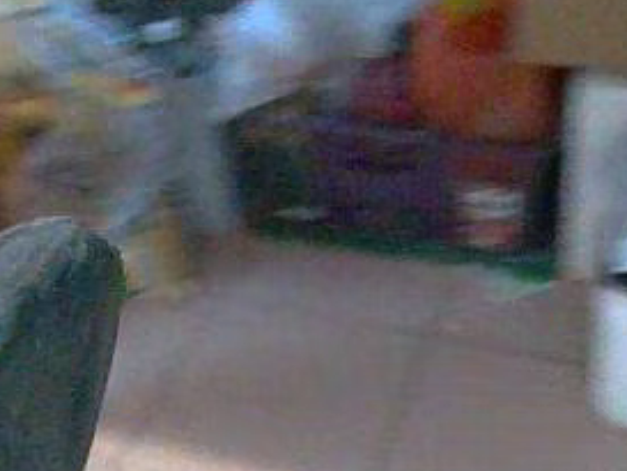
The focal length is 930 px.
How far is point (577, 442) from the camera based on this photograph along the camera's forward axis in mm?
951

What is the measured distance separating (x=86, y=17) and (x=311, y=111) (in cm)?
29.9

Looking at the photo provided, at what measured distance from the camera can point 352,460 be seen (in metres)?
0.979

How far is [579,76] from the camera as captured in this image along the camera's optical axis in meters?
0.960

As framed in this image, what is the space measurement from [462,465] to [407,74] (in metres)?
0.451

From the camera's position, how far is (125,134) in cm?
106.3

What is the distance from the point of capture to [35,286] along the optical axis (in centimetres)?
8.1

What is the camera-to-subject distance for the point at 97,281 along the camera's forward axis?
0.306 ft

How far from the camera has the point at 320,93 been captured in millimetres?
1173

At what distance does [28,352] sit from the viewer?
7.7 cm

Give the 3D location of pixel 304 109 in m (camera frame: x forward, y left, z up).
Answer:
(1.157, 0.011, 0.158)

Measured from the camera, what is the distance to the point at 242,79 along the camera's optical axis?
1.132m

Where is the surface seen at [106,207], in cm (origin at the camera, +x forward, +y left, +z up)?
(114.8, 25.0, 3.5)

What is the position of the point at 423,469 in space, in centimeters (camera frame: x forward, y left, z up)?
(95.6, -11.3, -23.9)
